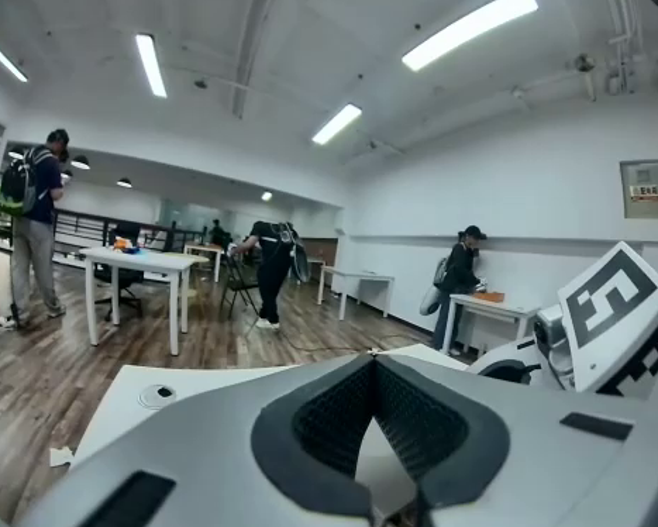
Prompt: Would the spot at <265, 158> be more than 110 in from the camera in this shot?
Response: yes

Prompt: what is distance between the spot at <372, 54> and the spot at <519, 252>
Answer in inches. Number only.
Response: 113.2

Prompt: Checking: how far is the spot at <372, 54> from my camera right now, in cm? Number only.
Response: 181.1

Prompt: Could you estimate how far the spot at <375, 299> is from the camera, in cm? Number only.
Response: 393.4

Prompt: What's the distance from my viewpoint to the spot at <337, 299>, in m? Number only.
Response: 4.588

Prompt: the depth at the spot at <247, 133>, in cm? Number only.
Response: 377.7

